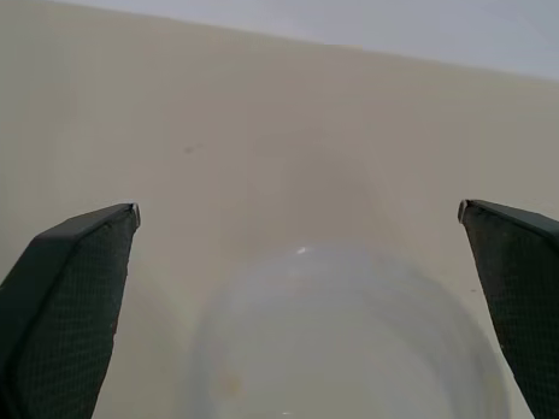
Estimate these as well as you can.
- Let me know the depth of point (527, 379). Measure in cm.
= 7.8
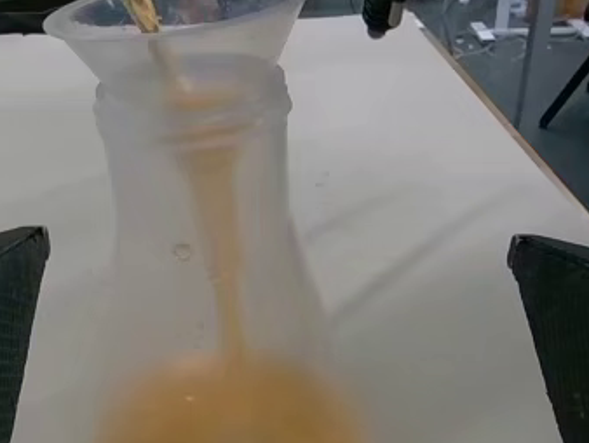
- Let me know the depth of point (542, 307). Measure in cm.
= 9.7
